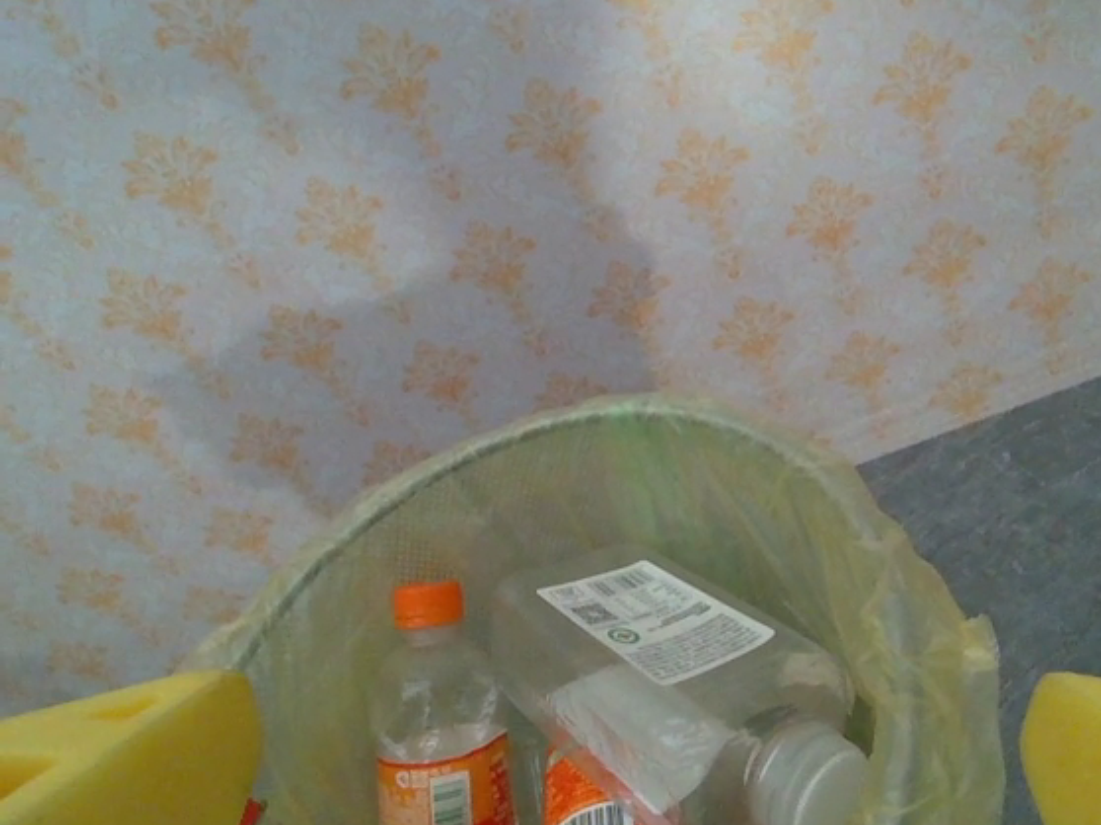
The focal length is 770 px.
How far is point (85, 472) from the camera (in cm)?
55.7
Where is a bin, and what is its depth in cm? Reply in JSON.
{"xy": [734, 498], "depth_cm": 32.0}
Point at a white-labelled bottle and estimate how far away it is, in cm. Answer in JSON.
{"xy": [691, 701], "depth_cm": 26.4}
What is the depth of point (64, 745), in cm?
7.1
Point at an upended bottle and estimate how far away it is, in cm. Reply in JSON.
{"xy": [444, 790], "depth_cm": 31.8}
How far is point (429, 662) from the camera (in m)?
0.34
